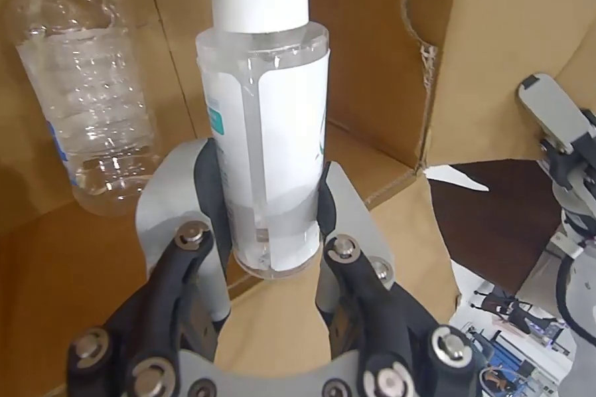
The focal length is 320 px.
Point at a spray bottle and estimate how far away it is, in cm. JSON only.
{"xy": [260, 83], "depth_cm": 8.7}
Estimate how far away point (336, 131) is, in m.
0.274
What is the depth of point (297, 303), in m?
0.187
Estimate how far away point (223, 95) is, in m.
0.092
